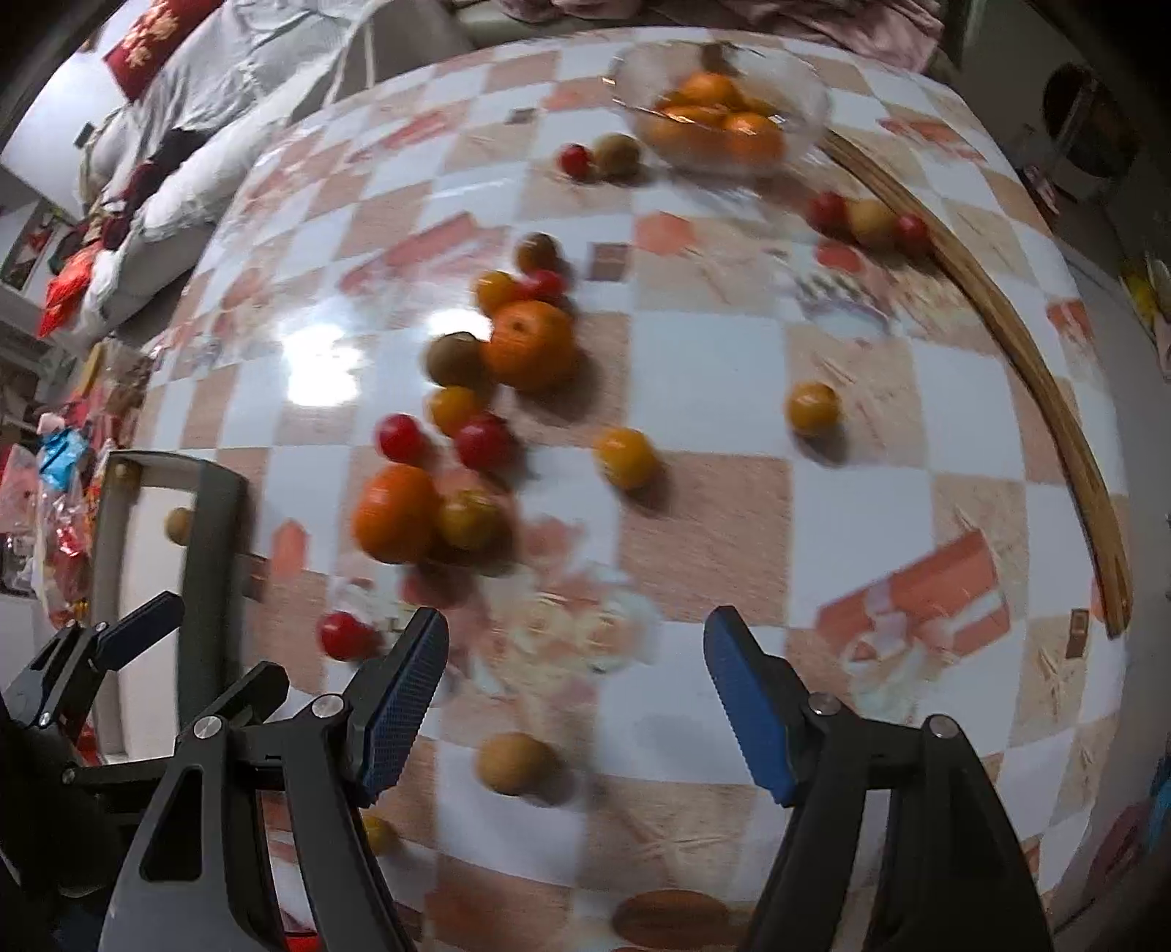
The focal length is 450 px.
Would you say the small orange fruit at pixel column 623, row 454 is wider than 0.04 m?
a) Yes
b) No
b) No

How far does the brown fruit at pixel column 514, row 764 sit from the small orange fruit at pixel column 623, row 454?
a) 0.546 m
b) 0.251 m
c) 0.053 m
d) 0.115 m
d) 0.115 m

